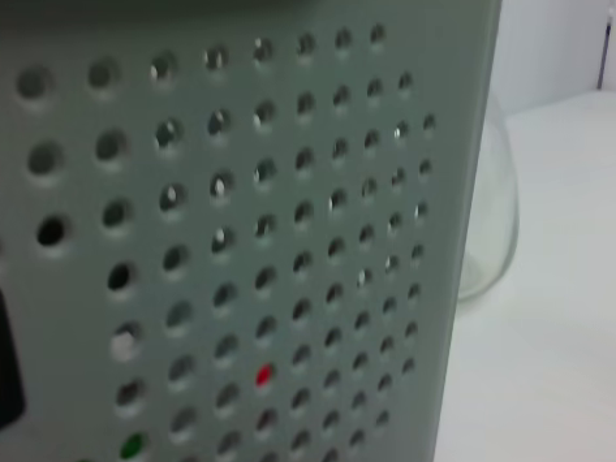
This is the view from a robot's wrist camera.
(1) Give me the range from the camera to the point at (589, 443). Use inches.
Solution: 10.8
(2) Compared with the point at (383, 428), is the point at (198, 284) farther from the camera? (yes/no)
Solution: no
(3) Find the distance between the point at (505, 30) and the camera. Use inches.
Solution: 25.9
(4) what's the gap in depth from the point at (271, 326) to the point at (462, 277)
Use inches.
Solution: 8.2
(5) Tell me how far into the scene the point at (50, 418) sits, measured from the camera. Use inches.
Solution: 4.7
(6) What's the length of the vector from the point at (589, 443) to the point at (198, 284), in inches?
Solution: 7.5
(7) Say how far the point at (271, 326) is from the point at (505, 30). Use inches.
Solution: 22.2
